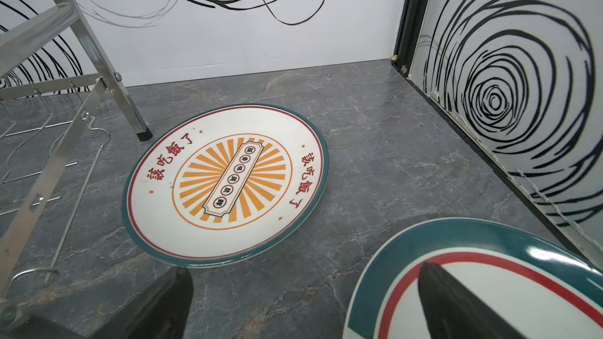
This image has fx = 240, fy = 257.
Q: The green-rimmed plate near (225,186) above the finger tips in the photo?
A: Yes.
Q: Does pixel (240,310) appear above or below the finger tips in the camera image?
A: Below.
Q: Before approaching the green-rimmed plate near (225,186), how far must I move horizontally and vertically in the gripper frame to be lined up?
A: Left: 7.8 centimeters, down: 6.1 centimeters.
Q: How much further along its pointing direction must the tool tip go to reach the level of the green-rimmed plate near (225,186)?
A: 13.6 centimeters.
